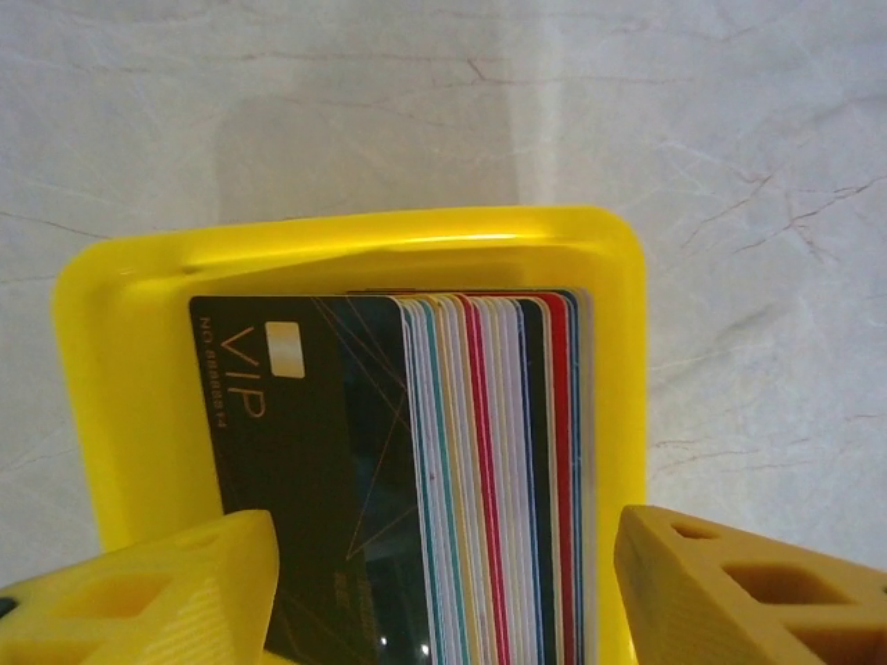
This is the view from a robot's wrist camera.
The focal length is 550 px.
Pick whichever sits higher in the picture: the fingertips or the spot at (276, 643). the fingertips
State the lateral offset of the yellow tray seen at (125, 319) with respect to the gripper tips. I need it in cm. 6.9cm to the left
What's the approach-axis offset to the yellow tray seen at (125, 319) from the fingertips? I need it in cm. 3.8cm
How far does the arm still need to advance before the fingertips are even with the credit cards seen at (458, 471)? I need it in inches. 0.2in
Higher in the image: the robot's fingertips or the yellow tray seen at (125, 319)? the yellow tray seen at (125, 319)
